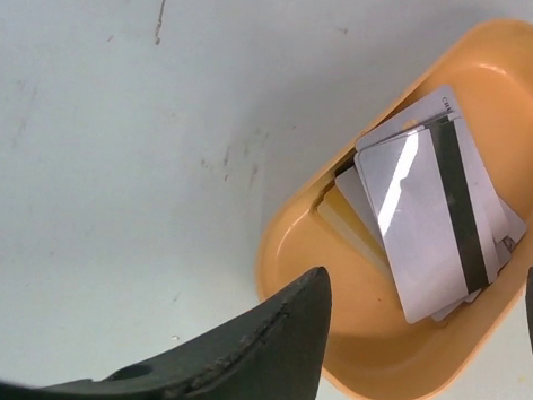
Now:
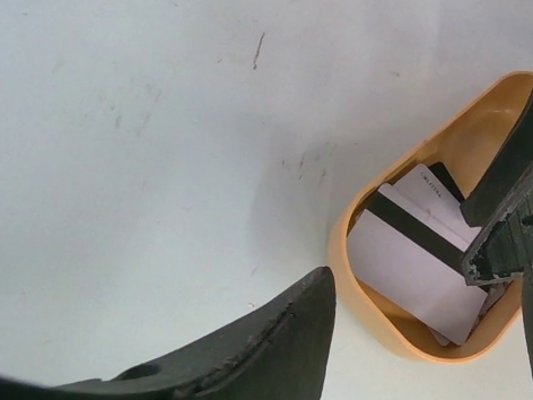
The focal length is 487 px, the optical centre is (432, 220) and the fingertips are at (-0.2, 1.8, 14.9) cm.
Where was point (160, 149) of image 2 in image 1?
[45, 162]
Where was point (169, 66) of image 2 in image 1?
[45, 52]
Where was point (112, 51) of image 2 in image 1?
out of view
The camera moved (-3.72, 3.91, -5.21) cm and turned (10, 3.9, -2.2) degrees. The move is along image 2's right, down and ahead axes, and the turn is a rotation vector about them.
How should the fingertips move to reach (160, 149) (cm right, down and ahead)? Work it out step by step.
Same point in image 1: (45, 162)
Lens distortion: small
Without the rotation = (45, 162) rotated by (-10, -3.9, 2.2) degrees = (-8, 230)
Parallax in x = -8 - 160 = -168 px
Pixels from centre = -8 - 432 = -440 px
Depth = (focal length × move right - pixels from centre × move ahead) / parallax = (487 × (-3.72) - (-440) × (-5.21)) / (-168) = (-1811.64 - 2292.4) / (-168) = -4104.04 / (-168) = 24.4 cm
Right of the camera ≈ -13.8 cm
Down from the camera ≈ -3.6 cm
From the fingertips = (right, down, depth) - fingertips = (-13.8, -3.6, 24.4) - (-0.2, 1.8, 14.9) = (-13.6, -5.4, 9.5) cm
Between the fingers? no
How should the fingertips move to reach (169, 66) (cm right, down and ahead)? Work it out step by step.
Same point in image 1: (45, 52)
Lens distortion: small
Without the rotation = (45, 52) rotated by (-10, -3.9, 2.2) degrees = (14, 121)
Parallax in x = 14 - 169 = -155 px
Pixels from centre = 14 - 432 = -418 px
Depth = (focal length × move right - pixels from centre × move ahead) / parallax = (487 × (-3.72) - (-418) × (-5.21)) / (-155) = (-1811.64 - 2177.78) / (-155) = -3989.42 / (-155) = 25.7 cm
Right of the camera ≈ -14.0 cm
Down from the camera ≈ -8.3 cm
From the fingertips = (right, down, depth) - fingertips = (-14.0, -8.3, 25.7) - (-0.2, 1.8, 14.9) = (-13.8, -10.1, 10.8) cm
Between the fingers? no
